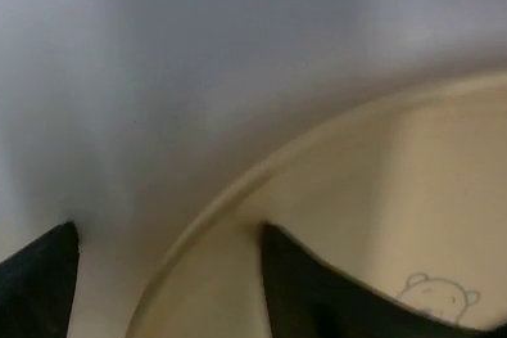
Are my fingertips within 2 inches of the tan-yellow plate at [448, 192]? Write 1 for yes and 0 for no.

0

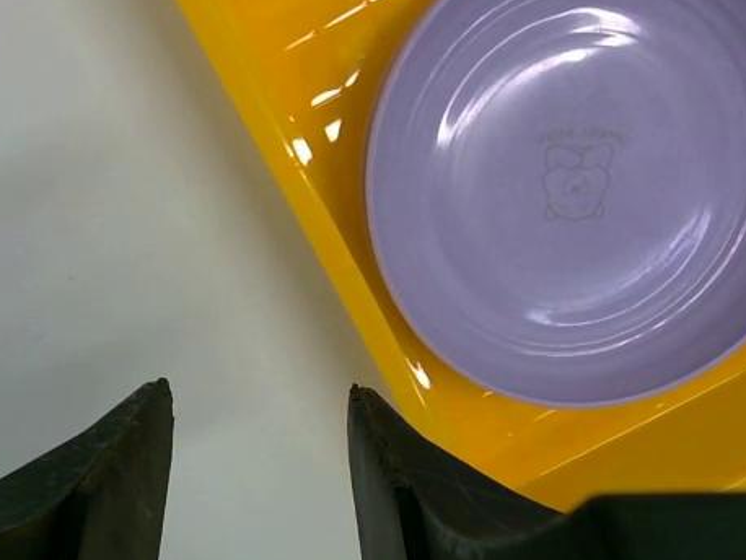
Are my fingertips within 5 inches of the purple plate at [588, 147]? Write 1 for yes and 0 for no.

0

